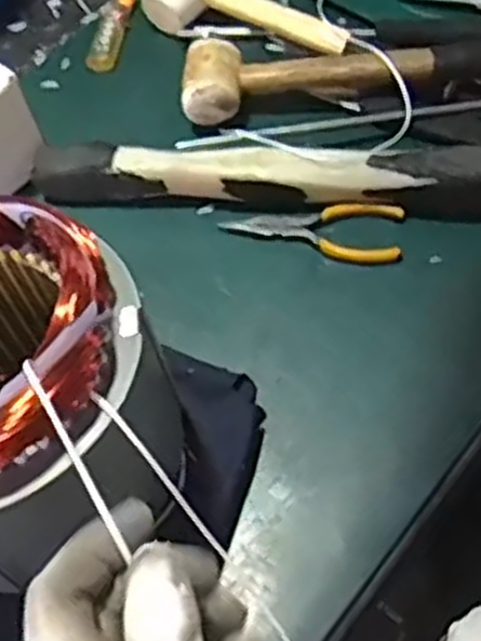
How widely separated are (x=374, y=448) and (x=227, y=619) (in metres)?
0.20

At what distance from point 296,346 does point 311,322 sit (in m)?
0.02

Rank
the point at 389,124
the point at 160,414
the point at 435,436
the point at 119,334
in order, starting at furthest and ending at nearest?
the point at 389,124
the point at 435,436
the point at 160,414
the point at 119,334

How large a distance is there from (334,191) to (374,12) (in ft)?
0.67

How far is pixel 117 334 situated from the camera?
37.4cm

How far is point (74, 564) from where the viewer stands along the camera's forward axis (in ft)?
1.01

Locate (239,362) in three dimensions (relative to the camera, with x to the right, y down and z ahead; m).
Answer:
(0.000, 0.026, 0.527)

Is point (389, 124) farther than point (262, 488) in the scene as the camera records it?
Yes

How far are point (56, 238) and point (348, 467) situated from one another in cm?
22.0

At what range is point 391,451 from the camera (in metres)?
0.49

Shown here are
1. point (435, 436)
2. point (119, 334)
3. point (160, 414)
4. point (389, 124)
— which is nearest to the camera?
point (119, 334)

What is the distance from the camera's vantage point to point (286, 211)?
1.921 ft

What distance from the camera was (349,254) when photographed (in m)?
0.56

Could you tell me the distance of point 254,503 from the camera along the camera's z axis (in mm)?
486

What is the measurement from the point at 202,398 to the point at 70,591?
0.20 metres

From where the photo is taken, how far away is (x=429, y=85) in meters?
0.61

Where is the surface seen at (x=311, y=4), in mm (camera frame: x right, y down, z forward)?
(60, -264, 708)

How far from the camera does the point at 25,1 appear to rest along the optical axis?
0.76 meters

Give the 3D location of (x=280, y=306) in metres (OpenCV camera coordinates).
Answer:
(0.026, -0.009, 0.548)

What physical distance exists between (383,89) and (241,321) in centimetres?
20.8

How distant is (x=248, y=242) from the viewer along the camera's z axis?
584mm

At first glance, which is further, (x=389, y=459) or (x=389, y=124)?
(x=389, y=124)
